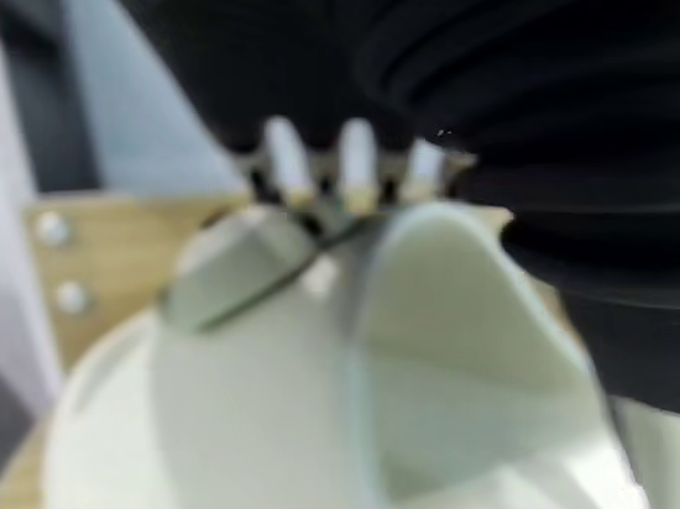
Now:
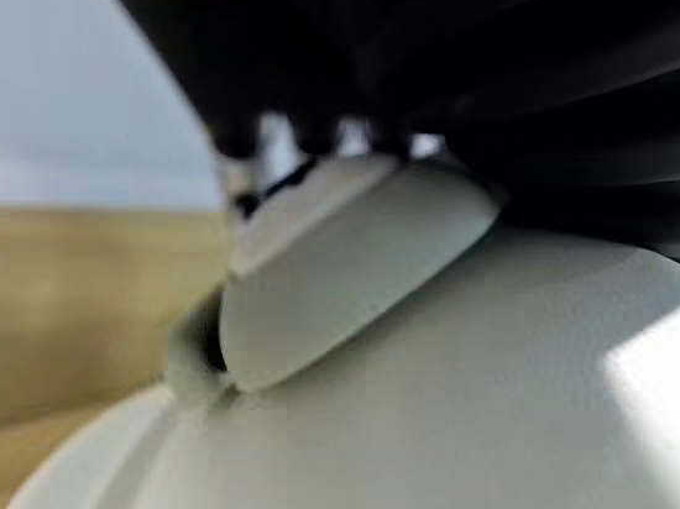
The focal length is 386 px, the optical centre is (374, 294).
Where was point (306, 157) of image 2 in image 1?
on the gripper
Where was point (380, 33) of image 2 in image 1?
on the gripper
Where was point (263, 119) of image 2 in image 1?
on the gripper
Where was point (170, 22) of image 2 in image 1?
on the gripper
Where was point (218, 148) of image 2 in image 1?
on the gripper
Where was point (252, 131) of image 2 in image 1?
on the gripper
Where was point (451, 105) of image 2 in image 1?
on the gripper
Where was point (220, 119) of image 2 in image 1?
on the gripper
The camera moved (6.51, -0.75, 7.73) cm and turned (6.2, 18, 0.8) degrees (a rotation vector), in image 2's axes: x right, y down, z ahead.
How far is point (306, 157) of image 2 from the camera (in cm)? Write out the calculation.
Same point in image 1: it moves with the camera, so can't triangulate
Depth by eye ~ 11.1 cm
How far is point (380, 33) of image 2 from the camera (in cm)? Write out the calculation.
Same point in image 1: it moves with the camera, so can't triangulate
Depth by eye ~ 6.8 cm
